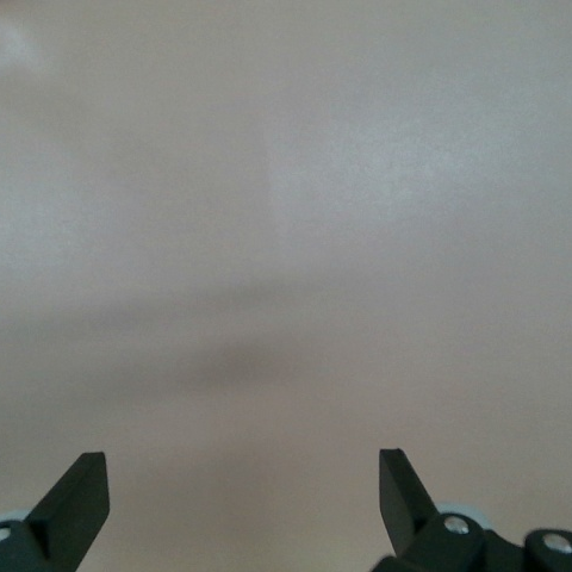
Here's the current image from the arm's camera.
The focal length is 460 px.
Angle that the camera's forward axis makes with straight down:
9°
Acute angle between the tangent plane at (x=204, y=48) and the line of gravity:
90°
